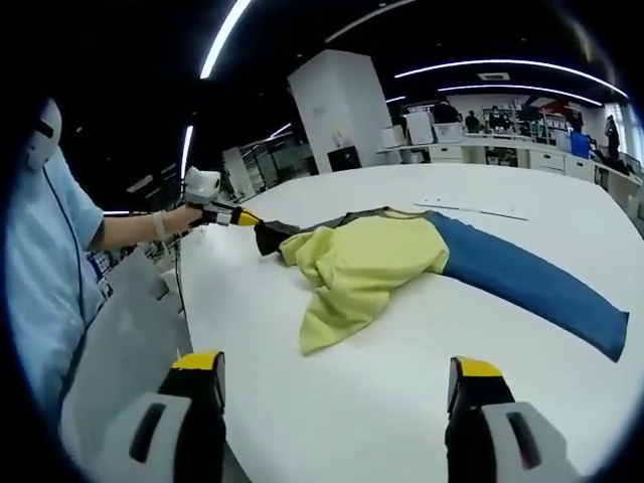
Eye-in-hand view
Measured from the camera, the spot at (457, 351) is 15.9 centimeters away.
The additional distance from the camera to the spot at (279, 265), beyond the white table at (403, 403), is 28.2 centimeters.
Comparing the spot at (257, 284) and the spot at (359, 125), the smaller distance from the camera belongs to the spot at (257, 284).
